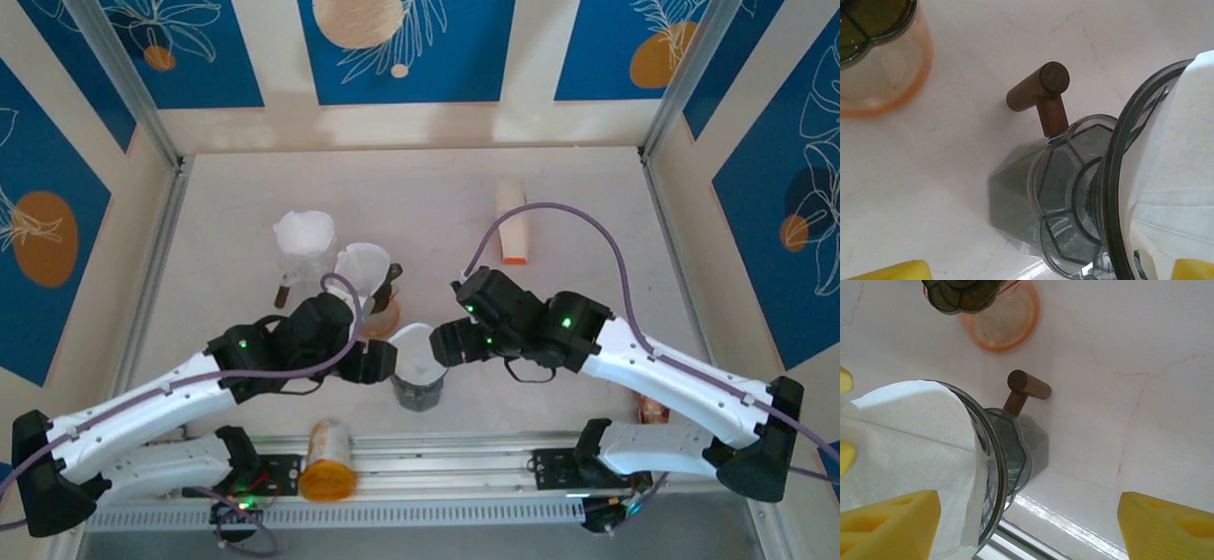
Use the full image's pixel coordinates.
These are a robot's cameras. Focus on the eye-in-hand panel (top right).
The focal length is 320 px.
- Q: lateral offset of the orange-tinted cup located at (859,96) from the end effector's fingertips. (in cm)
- Probably 13.3 cm left.
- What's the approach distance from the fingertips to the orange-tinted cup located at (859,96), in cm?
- The orange-tinted cup located at (859,96): 14.7 cm.
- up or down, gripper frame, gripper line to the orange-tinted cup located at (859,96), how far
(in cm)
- Should be 1.4 cm up.
